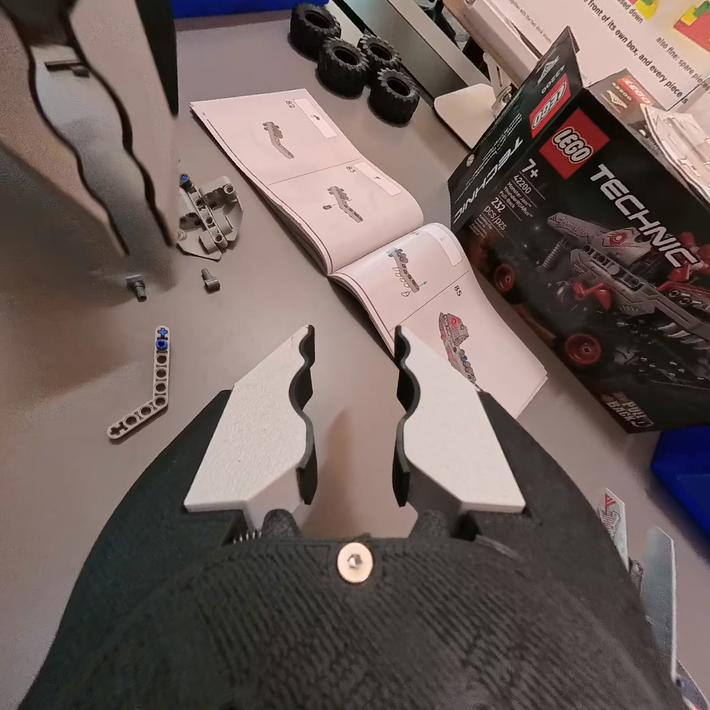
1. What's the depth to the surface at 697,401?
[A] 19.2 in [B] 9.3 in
B
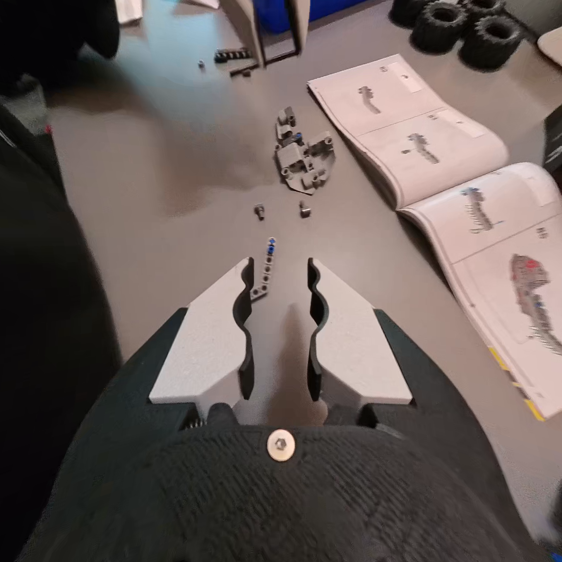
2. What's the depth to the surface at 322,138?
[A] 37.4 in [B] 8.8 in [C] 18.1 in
B
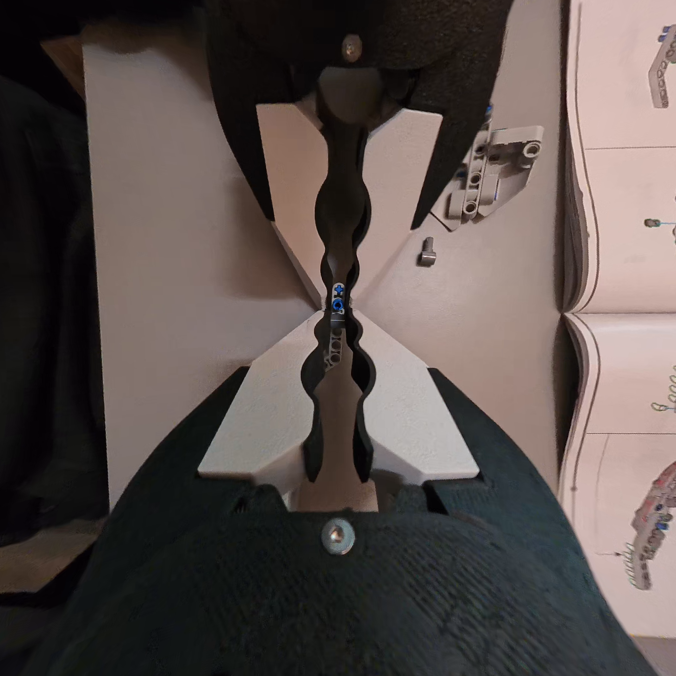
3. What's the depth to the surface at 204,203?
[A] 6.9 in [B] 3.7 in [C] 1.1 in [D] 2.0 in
A
